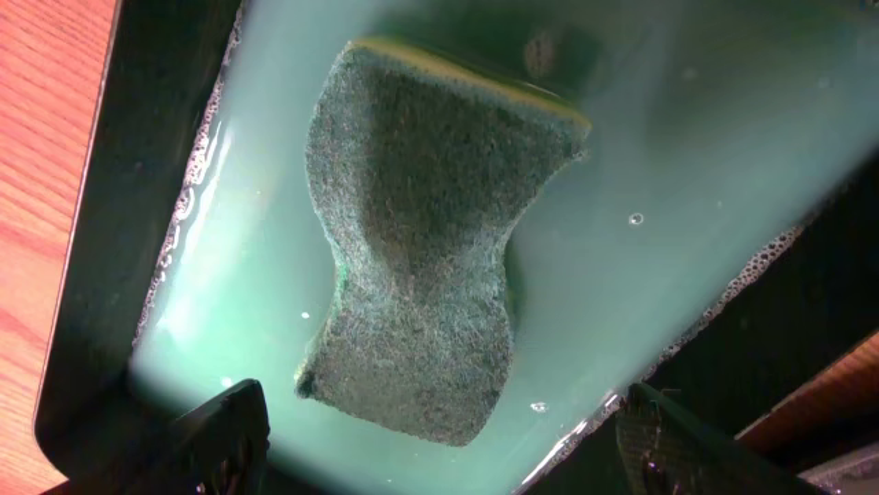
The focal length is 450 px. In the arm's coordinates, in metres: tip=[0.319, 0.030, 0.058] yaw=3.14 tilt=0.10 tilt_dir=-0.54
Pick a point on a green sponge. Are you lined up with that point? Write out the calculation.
Green sponge: pixel (419, 241)
Spot straight below the gripper: (453, 287)
Gap right in the image ≈ -0.011 m
Gap up in the image ≈ 0.017 m
Image right, in the arm's axes = (cos(yaw), sin(yaw)) = (cos(3.14), sin(3.14)) = (-1.000, 0.002)
Image up, in the arm's axes = (-sin(yaw), cos(yaw)) = (-0.002, -1.000)
Move = gap right · image right + gap up · image up = -0.011 · (-1.000, 0.002) + 0.017 · (-0.002, -1.000) = (0.011, -0.017) m
New position = tip + move = (0.319, 0.030) + (0.011, -0.017) = (0.330, 0.013) m
Length of the move = √(0.011² + (-0.017)²) = 0.02025 m
Lined up (within 0.02 m)? 0.02025 ≥ 0.02, so no
